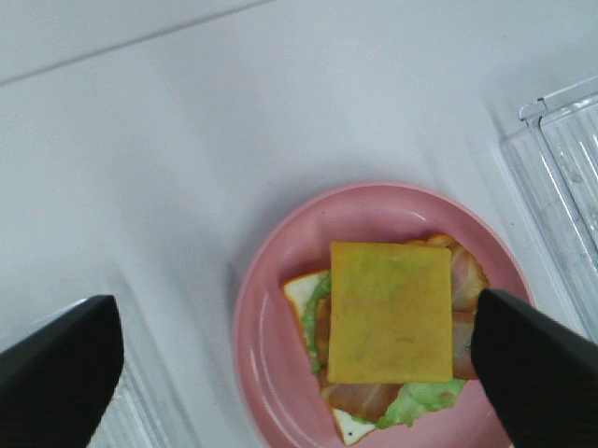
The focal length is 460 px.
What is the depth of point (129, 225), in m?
0.310
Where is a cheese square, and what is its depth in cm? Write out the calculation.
Pixel: (391, 319)
Opposite edges: (390, 244), (390, 382)
Apparent size = 382 − 244 = 138 px
Real size ≈ 8.6 cm
Depth = focal length × real size / apparent size = 460 × 8.6 / 138 = 28.7 cm
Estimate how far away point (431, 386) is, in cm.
30.1
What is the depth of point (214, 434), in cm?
30.3
